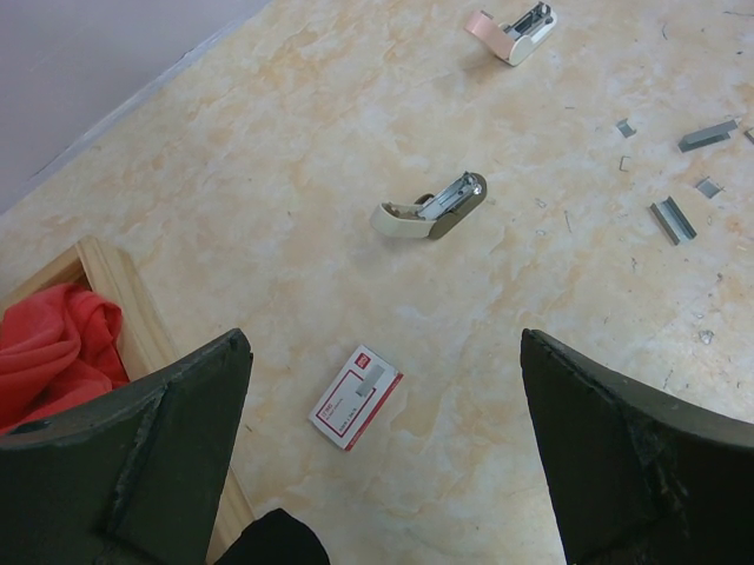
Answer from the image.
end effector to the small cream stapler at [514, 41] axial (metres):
0.320
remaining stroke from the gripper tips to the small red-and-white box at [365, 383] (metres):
0.080
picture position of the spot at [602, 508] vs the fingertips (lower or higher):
lower
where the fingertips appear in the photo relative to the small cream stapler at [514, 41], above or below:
below
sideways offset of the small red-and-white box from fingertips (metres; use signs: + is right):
-0.014
